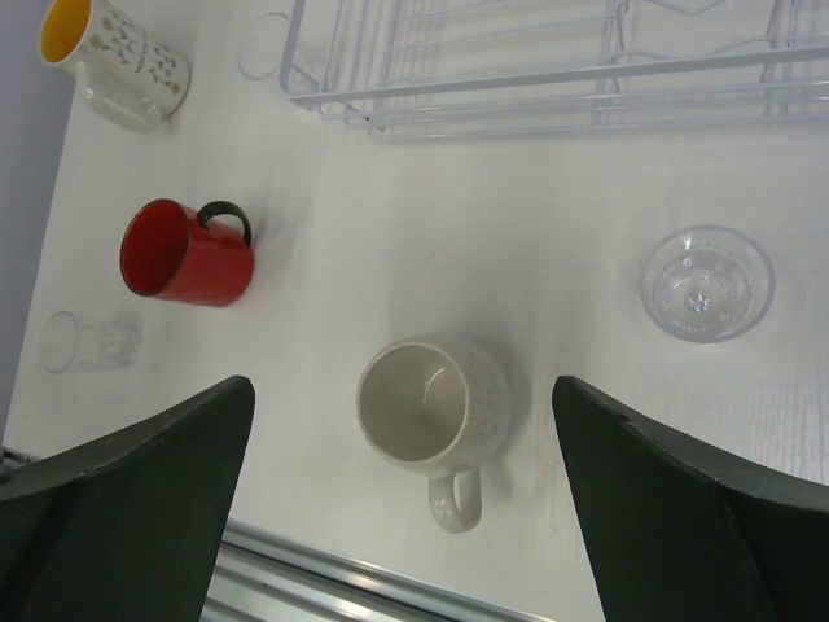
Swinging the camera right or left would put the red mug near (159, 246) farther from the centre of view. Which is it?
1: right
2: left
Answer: 1
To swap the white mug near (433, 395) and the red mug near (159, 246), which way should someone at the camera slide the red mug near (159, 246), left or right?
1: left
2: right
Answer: 2
